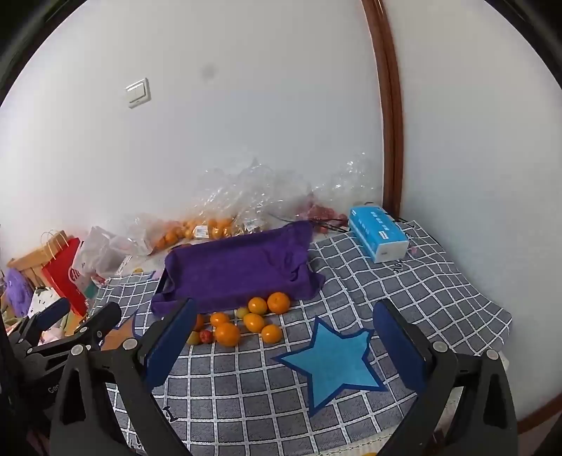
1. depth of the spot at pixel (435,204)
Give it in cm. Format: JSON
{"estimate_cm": 51}
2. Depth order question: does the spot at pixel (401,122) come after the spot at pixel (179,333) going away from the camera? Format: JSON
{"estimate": true}
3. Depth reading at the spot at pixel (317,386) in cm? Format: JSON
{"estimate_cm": 25}
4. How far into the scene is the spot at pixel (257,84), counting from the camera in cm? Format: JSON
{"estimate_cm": 51}
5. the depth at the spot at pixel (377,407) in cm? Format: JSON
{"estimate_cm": 21}
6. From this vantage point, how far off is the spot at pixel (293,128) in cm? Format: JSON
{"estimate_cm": 60}
